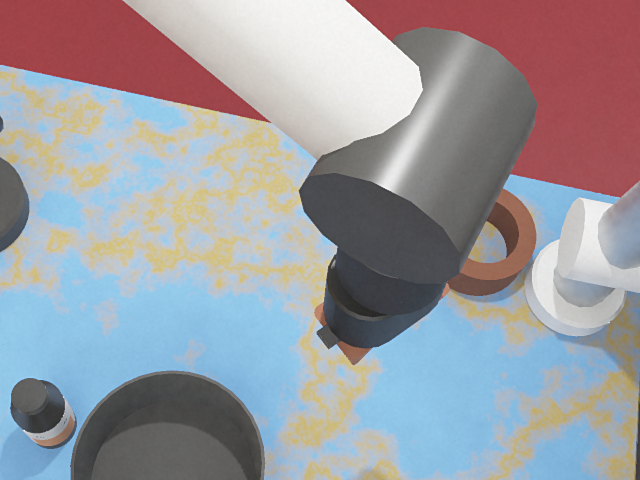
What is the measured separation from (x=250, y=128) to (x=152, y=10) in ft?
2.152

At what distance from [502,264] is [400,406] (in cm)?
18.3

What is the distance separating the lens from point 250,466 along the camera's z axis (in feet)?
2.990

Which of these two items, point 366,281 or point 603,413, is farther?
point 603,413

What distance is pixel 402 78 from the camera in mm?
434

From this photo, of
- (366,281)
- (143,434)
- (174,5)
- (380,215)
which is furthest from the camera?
(143,434)

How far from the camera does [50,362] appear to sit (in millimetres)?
939

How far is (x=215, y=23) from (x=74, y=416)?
59.7 cm

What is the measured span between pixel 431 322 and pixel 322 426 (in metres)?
0.164

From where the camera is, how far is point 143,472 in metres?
0.900

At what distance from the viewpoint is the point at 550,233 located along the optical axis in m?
1.049

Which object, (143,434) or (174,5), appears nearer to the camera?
(174,5)

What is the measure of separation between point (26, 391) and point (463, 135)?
0.523 m

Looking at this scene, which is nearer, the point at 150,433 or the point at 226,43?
the point at 226,43

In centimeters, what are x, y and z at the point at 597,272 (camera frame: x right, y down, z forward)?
(26.3, 3.1, 87.9)

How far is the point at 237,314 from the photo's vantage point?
3.207 ft

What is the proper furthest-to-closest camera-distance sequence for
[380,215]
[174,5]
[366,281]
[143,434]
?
1. [143,434]
2. [366,281]
3. [380,215]
4. [174,5]

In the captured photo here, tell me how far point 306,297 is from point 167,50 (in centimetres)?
134.7

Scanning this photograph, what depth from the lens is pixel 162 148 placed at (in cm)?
104.8

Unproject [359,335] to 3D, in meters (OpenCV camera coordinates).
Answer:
(0.026, 0.062, 0.603)

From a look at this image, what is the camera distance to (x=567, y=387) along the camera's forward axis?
97.8 centimetres

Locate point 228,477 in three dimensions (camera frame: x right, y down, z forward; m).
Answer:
(-0.089, 0.232, 0.905)

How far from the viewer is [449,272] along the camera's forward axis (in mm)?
453
